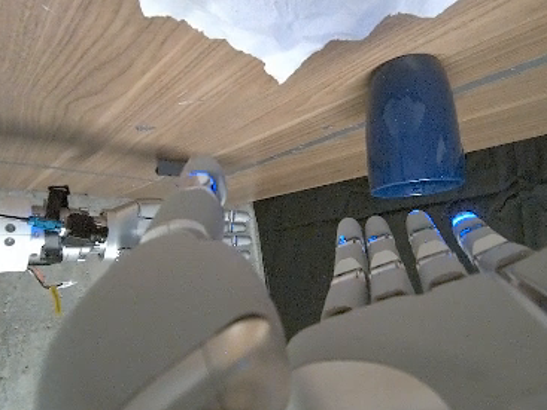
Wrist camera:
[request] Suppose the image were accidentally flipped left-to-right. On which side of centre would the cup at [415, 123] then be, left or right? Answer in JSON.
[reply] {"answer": "left"}
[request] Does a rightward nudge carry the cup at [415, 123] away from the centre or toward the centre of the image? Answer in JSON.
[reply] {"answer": "away from the centre"}
